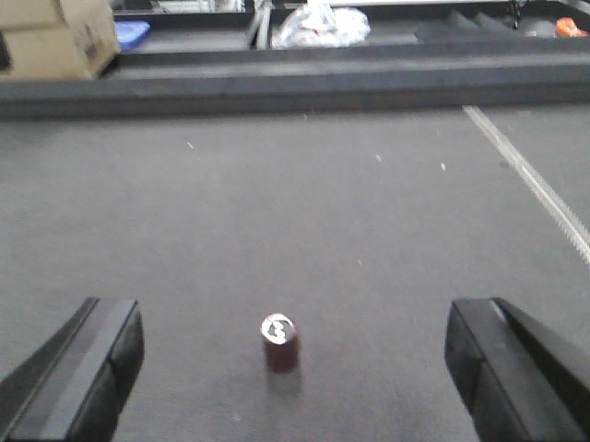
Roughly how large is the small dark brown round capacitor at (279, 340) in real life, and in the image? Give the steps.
Actual span ≈ 4.9 cm
Edge pixels: (275, 313), (285, 371)
Apparent span = √((285 - 275)² + (371 - 313)²) = 59 px
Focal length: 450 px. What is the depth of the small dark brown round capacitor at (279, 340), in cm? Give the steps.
Distance from the camera = focal length · actual span / apparent span = 450 · 4.9 / 59 = 37.4 cm
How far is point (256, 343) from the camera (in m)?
0.42
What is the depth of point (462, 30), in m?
1.55
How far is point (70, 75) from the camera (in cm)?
83.1
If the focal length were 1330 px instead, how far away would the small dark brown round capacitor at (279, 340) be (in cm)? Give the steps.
Distance from the camera = focal length · actual span / apparent span = 1330 · 4.9 / 59 = 110.5 cm
